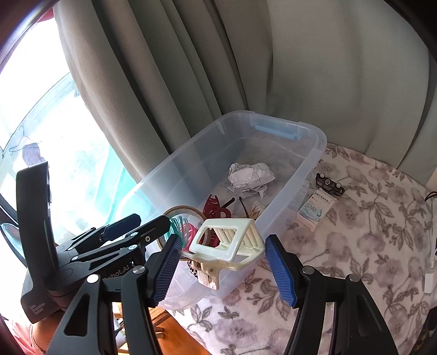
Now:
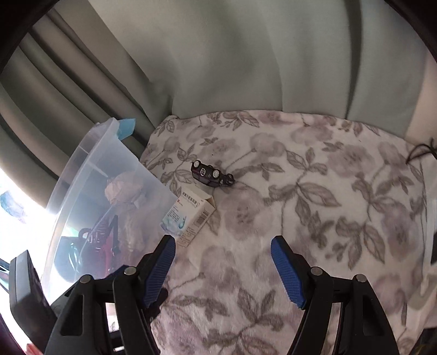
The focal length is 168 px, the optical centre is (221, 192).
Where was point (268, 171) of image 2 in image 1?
[359, 191]
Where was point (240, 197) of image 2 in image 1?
[346, 203]
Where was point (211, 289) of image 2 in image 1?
[334, 260]
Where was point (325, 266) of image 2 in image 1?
[389, 247]
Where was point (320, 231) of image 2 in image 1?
[386, 228]
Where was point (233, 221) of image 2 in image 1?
[344, 217]
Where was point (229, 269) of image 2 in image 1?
[345, 246]
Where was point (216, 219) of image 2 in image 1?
[334, 215]
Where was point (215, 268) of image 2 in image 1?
[336, 246]
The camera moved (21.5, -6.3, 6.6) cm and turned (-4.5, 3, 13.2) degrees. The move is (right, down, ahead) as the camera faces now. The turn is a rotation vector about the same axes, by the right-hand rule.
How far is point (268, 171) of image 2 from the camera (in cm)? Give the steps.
In image 1: (359, 191)
Lens distortion: too large to triangulate
Estimated depth ≈ 22.5 cm
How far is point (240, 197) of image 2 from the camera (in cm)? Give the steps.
In image 1: (346, 203)
Lens distortion: too large to triangulate
Estimated depth ≈ 22.3 cm
